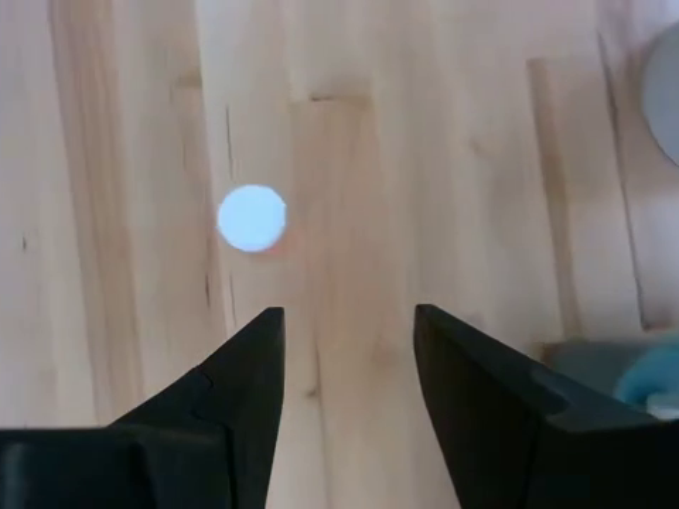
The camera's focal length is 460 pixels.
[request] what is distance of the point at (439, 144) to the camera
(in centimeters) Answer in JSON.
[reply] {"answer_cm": 24.9}
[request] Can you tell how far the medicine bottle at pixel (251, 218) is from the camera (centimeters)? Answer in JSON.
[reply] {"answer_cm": 17.7}
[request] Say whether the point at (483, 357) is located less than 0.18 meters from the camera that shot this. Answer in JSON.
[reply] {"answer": true}
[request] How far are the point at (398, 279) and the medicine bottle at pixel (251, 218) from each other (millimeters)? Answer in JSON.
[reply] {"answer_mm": 96}
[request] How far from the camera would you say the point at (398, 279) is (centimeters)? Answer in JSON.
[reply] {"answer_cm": 24.3}
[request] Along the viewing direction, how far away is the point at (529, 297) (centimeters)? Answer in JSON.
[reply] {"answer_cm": 24.8}
